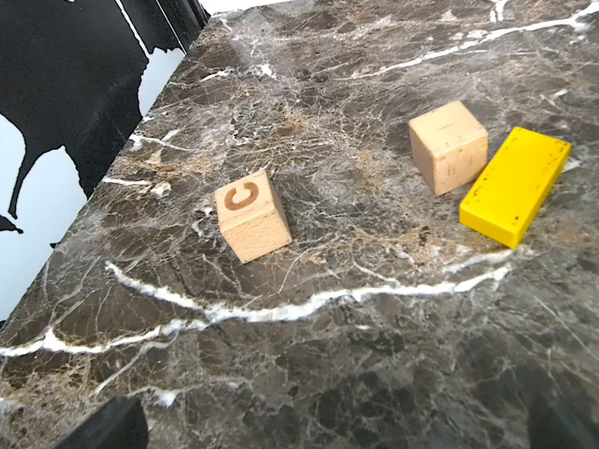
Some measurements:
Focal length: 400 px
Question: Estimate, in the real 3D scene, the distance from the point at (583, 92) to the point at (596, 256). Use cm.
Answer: 10.6 cm

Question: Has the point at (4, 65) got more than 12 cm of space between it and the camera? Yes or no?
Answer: yes

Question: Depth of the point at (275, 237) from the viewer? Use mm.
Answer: 214 mm

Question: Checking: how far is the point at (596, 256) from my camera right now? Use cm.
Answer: 16.2 cm

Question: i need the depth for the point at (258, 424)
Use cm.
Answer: 17.3 cm

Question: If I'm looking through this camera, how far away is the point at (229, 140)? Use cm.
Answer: 29.2 cm

